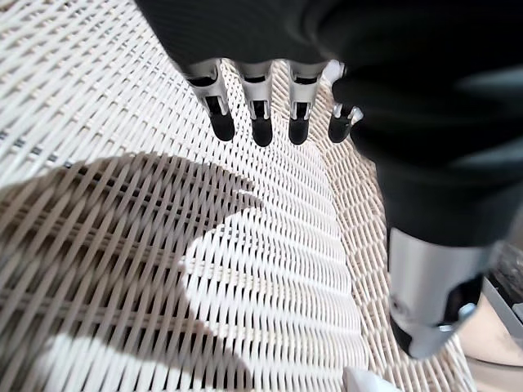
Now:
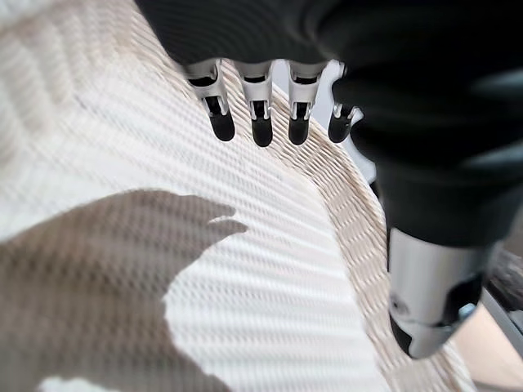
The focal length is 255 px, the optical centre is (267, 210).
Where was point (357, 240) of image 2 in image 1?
[356, 206]
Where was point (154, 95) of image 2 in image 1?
hidden
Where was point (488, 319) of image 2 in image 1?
[490, 310]
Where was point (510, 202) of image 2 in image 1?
on the gripper
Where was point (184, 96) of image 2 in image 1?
hidden
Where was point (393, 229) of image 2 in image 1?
on the gripper
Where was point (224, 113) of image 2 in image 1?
on the gripper
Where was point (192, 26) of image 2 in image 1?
on the gripper
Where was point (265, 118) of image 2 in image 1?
on the gripper
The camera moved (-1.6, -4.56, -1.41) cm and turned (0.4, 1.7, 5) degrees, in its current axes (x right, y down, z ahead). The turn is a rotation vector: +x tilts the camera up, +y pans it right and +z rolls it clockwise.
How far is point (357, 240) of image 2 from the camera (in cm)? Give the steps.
In image 1: (356, 206)
Lens distortion: small
Without the rotation = (356, 206) rotated by (-0.4, -1.7, -5) degrees = (347, 200)
Parallax in y = 200 - 240 = -40 px
Pixels from centre = 200 - 210 = -10 px
Depth = (focal length * move down - pixels from centre * move ahead) / parallax = (255 * (-4.56) - (-10) * (-1.41)) / (-40) = (-1162.8 - 14.1) / (-40) = -1176.9 / (-40) = 29.4 cm
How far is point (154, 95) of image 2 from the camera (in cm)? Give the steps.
In image 1: hidden, so can't triangulate
Estimated depth: about 22.4 cm
